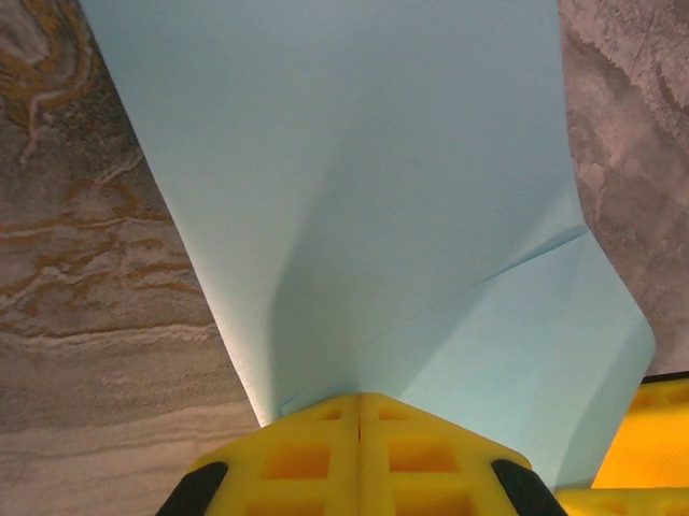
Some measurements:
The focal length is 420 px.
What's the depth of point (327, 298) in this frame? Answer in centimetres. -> Relative to the camera, point (327, 298) sits at a depth of 8.4 centimetres.
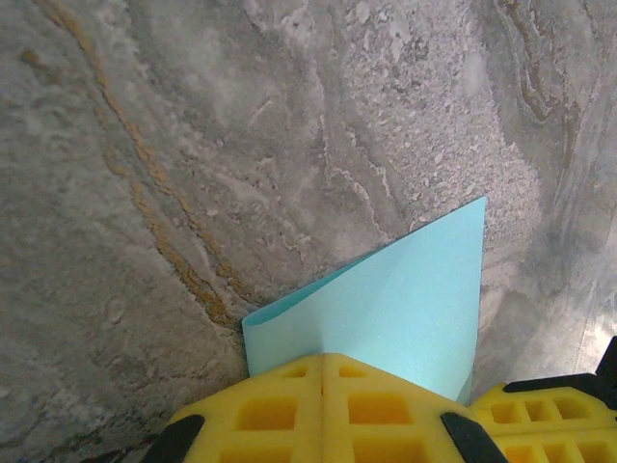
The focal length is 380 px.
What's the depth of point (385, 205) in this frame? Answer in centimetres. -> Relative to the camera, point (385, 205) sits at a depth of 9.7 centimetres.
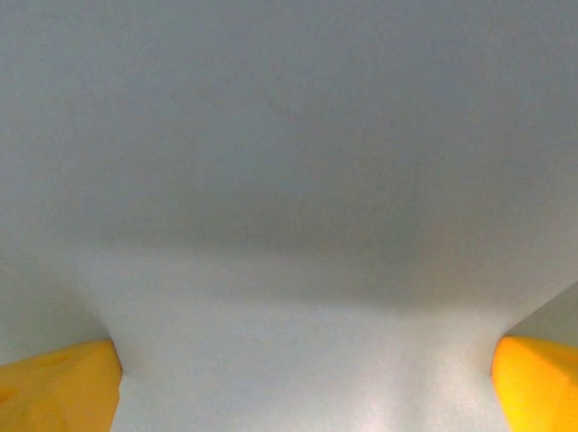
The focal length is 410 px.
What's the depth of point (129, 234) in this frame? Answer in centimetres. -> Relative to the camera, point (129, 234) sits at a depth of 7.8 centimetres.
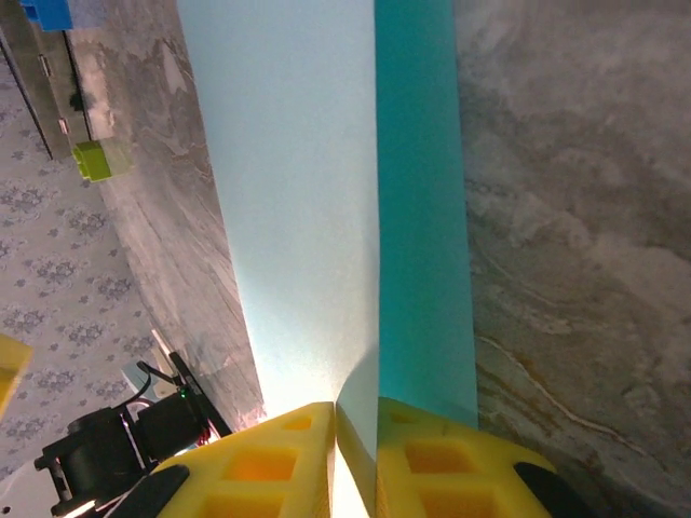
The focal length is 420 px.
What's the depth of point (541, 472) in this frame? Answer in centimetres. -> Relative to the camera, point (541, 472) sits at a depth of 6.1 centimetres.
